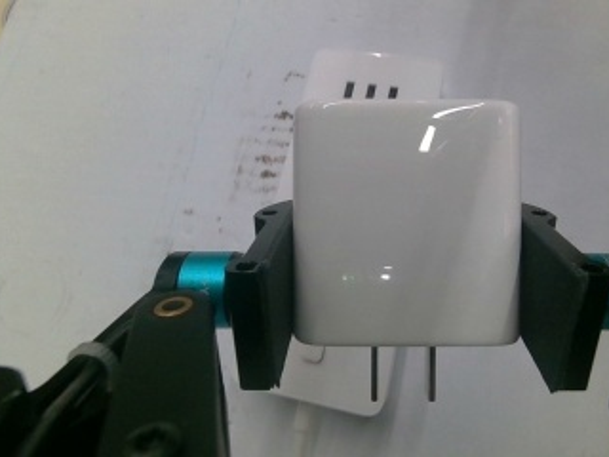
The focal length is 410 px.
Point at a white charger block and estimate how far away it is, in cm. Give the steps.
Pixel: (406, 166)
Opposite edges: (406, 101), (406, 345)
Size in pixels = 345 − 101 = 244 px
Actual size ≈ 5.2 cm
Distance from the camera = focal length × actual size / size in pixels = 410 × 5.2 / 244 = 8.7 cm
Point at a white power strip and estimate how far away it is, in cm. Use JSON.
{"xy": [326, 376], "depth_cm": 21.9}
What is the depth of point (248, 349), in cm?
7.8
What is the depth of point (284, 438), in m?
0.24
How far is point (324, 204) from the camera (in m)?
0.09
